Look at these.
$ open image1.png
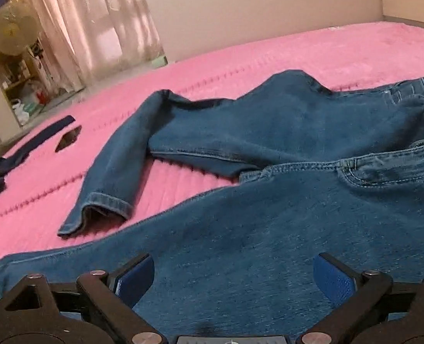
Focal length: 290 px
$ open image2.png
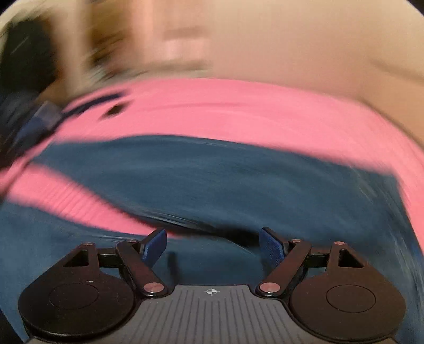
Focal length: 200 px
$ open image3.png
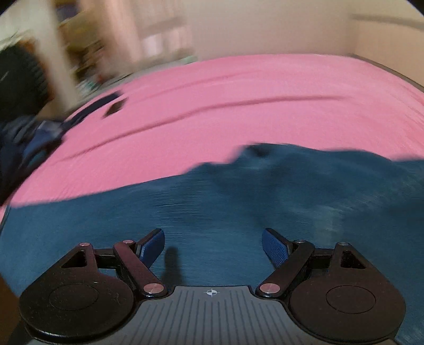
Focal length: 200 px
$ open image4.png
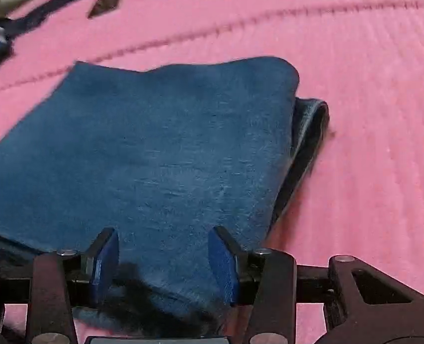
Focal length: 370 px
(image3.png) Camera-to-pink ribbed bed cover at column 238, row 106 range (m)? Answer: 0.385
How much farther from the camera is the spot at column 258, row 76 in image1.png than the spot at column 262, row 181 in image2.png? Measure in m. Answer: 0.398
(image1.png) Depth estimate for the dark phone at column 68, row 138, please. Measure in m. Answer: 0.803
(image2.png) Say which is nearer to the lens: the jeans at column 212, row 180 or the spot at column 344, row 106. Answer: jeans at column 212, row 180
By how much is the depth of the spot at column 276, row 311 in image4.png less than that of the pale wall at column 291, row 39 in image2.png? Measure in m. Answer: 0.859
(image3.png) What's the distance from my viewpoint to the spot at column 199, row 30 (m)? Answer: 1.035
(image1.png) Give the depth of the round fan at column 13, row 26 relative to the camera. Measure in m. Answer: 1.453
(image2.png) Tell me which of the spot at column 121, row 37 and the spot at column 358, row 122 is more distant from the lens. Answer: spot at column 121, row 37
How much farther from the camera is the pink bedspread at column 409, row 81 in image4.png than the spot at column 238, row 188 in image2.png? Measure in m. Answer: 0.061
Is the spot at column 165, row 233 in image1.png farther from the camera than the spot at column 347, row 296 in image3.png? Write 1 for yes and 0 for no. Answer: 1
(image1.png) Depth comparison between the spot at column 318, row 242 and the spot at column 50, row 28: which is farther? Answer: spot at column 50, row 28
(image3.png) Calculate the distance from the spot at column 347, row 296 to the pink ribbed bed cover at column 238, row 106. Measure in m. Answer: 0.392
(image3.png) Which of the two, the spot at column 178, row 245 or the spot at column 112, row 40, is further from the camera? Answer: spot at column 112, row 40
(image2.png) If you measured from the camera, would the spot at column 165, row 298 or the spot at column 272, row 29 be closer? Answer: spot at column 165, row 298
